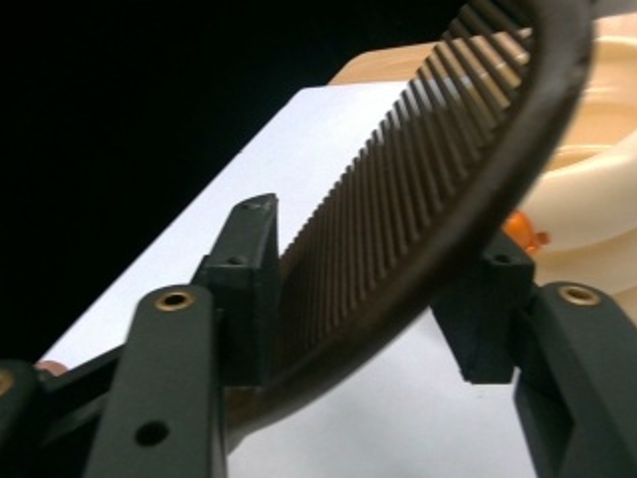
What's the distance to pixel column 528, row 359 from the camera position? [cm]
Around 7.6cm.

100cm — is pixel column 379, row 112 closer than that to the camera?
yes

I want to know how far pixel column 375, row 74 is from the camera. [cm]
Around 52.0cm.

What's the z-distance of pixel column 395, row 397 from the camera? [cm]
I'd estimate 22.4cm.

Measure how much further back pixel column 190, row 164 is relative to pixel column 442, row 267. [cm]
It's 114.1cm farther away.

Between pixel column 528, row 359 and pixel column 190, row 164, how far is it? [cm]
They're about 121.8cm apart.

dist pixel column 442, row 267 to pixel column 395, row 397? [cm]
Roughly 17.9cm.

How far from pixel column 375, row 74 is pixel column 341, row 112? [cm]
It comes to 9.5cm.

